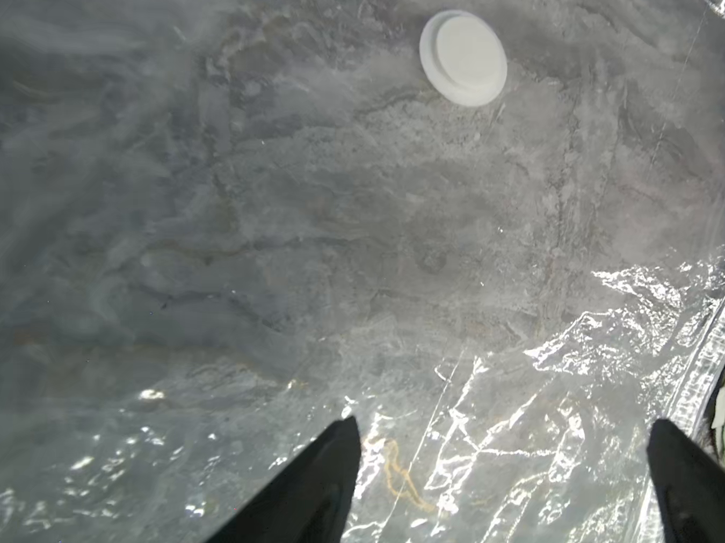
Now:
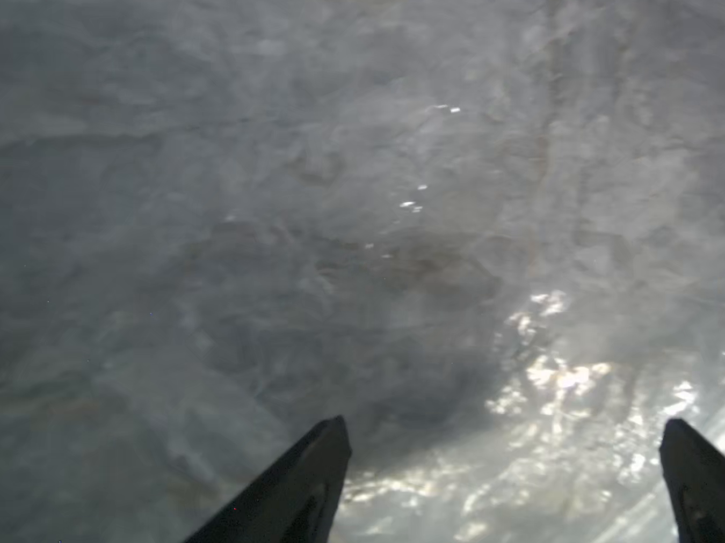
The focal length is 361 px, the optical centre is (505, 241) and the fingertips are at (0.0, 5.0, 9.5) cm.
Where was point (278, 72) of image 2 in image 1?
[419, 212]
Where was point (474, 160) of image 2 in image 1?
[512, 266]
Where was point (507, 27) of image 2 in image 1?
[535, 195]
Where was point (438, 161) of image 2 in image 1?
[493, 265]
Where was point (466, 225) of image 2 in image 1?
[504, 303]
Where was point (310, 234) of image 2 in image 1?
[422, 300]
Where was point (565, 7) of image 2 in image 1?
[566, 185]
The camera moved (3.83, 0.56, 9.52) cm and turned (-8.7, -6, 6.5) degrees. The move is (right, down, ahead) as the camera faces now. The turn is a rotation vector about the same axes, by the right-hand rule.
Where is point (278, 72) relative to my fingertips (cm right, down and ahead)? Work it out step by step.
Match in image 1: (419, 212)
Lens distortion: small
Corrected for the turn = (419, 212) rotated by (8.7, 6, -6.5) degrees = (451, 165)
Disparity in x = 451 − 278 = 173 px
Pixels from centre = 451 − 505 = -54 px
Depth = (focal length × move right − pixels from centre × move ahead) / disparity = (361 × 3.83 − (-54) × 9.52) / 173 = (1382.63 − (-514.08)) / 173 = 1896.71 / 173 = 11.0 cm
Right of the camera ≈ -6.9 cm
Down from the camera ≈ -4.8 cm
From the fingertips = (right, down, depth) − fingertips = (-6.9, -4.8, 11.0) − (0.0, 5.0, 9.5) = (-6.9, -9.8, 1.5) cm
Is that point where the fingertips would close? no
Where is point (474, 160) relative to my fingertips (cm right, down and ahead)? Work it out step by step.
Match in image 1: (512, 266)
Lens distortion: small
Corrected for the turn = (512, 266) rotated by (8.7, 6, -6.5) degrees = (550, 208)
Disparity in x = 550 − 474 = 76 px
Pixels from centre = 550 − 505 = 45 px
Depth = (focal length × move right − pixels from centre × move ahead) / disparity = (361 × 3.83 − 45 × 9.52) / 76 = (1382.63 − 428.4) / 76 = 954.23 / 76 = 12.6 cm
Right of the camera ≈ -1.1 cm
Down from the camera ≈ -2.6 cm
From the fingertips = (right, down, depth) − fingertips = (-1.1, -2.6, 12.6) − (0.0, 5.0, 9.5) = (-1.1, -7.6, 3.1) cm
Is that point where the fingertips would close? no
